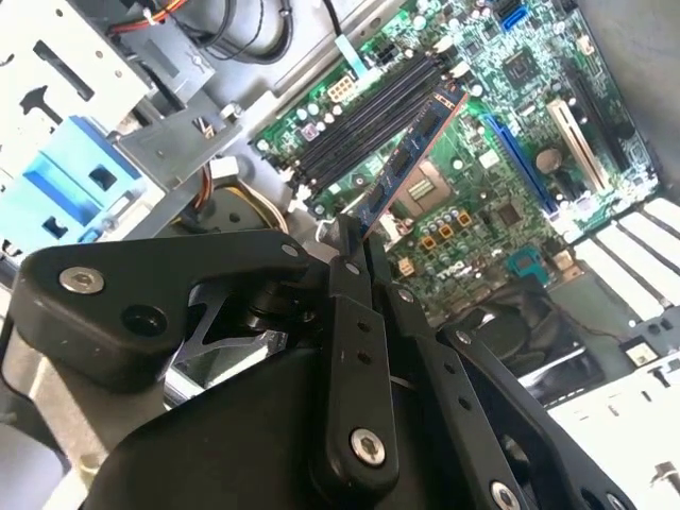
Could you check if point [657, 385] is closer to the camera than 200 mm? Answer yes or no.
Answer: No
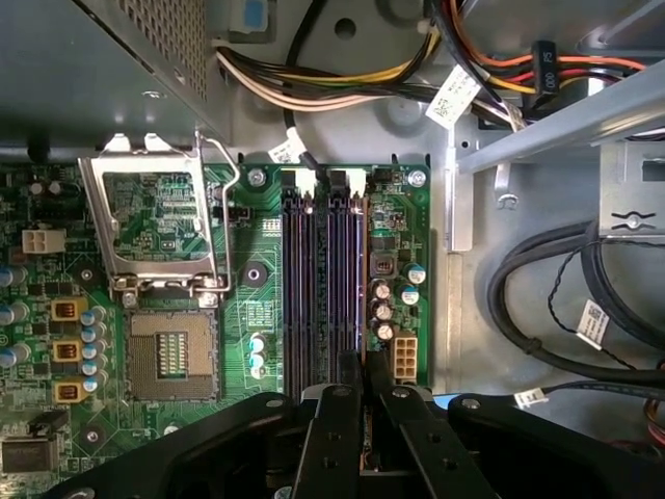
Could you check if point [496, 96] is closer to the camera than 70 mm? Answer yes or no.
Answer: No
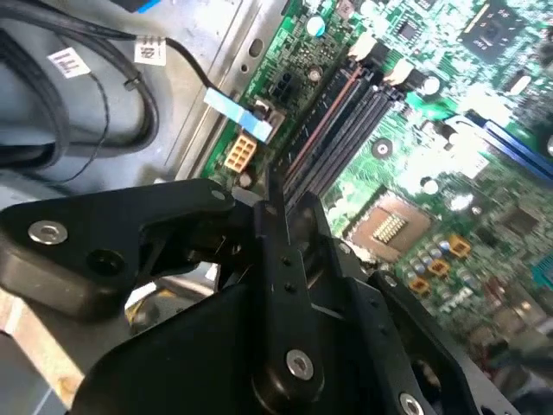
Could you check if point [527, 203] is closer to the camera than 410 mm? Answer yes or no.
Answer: Yes
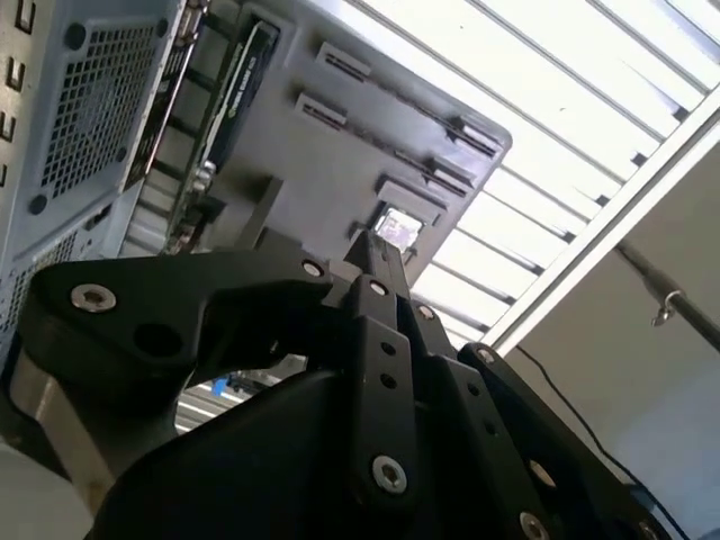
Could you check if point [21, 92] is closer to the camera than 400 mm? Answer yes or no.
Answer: Yes
